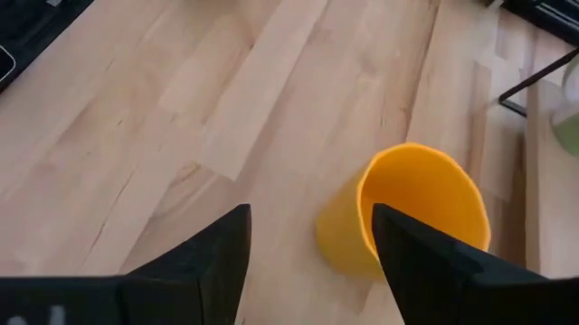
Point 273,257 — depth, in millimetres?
Somewhere near 238 millimetres.
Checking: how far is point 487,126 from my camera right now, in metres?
Its depth is about 0.346 metres.
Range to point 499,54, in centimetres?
It's 39.6 centimetres away.
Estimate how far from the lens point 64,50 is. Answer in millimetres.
253 millimetres from the camera.
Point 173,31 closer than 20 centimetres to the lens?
nope
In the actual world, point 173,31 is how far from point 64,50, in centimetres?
I'd say 9.4 centimetres.
